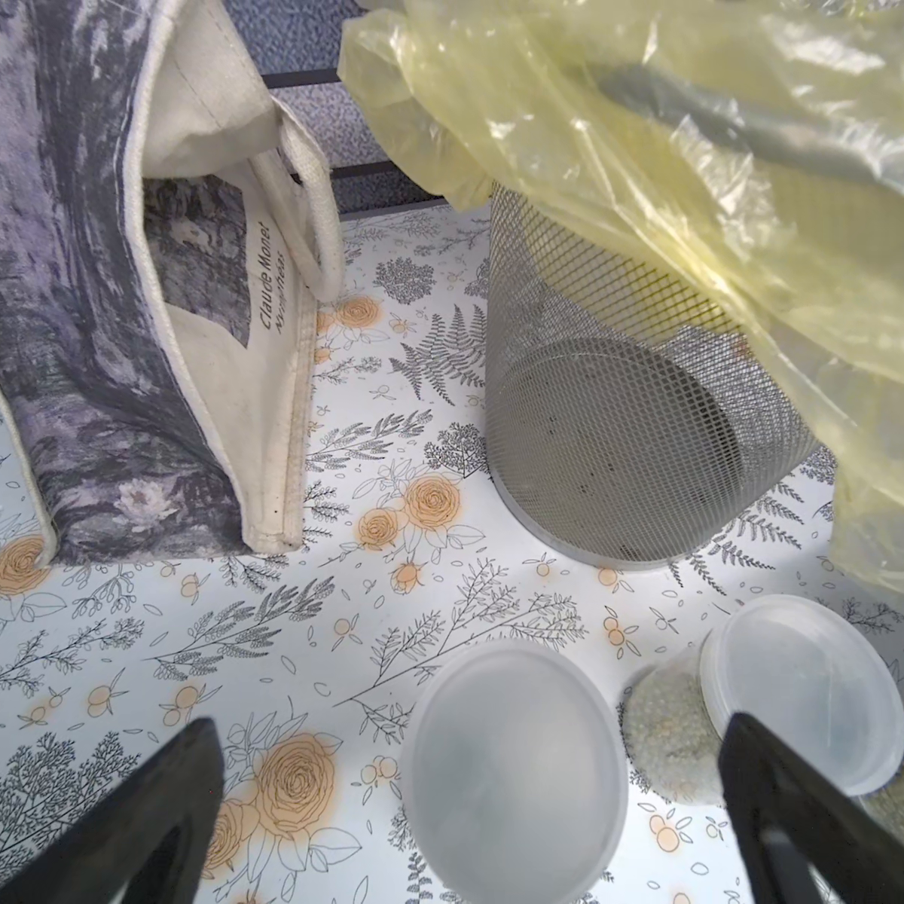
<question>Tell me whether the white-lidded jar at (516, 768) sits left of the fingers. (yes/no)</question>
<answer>no</answer>
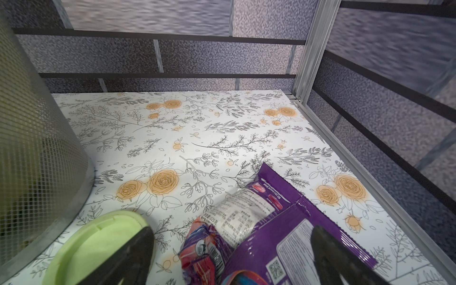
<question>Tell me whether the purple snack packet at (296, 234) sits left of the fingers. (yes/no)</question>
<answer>no</answer>
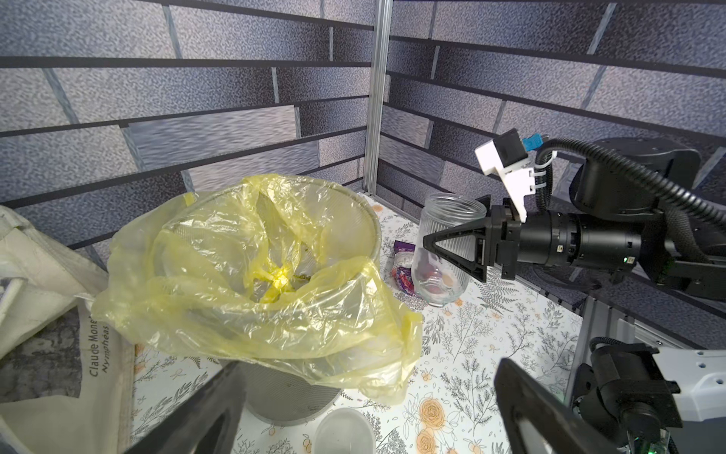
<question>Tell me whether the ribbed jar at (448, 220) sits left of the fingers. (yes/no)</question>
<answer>no</answer>
